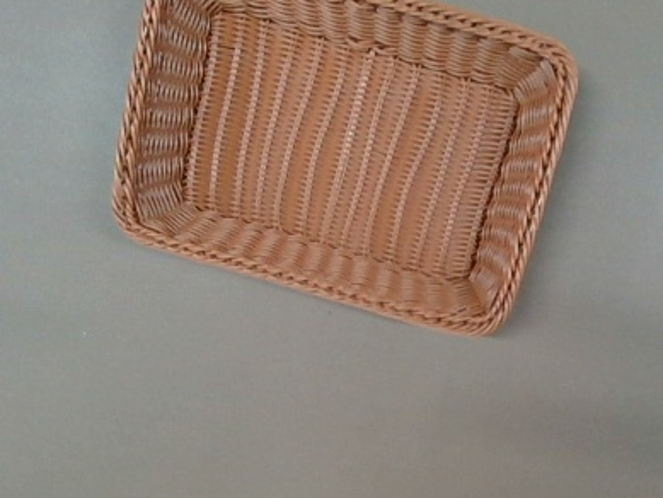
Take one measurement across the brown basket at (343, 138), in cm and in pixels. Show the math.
Actual size ≈ 34.2 cm
Edge pixels: (133, 76), (544, 196)
Apparent size = sqrt((544 - 133)^2 + (196 - 76)^2) = 428 px
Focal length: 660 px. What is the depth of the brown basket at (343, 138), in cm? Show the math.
Depth = focal length * actual size / apparent size = 660 * 34.2 / 428 = 52.7 cm
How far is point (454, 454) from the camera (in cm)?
64.1
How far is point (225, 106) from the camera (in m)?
0.58
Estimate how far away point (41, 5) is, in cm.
56.8
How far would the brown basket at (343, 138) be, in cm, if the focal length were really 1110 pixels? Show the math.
Depth = focal length * actual size / apparent size = 1110 * 34.2 / 428 = 88.7 cm
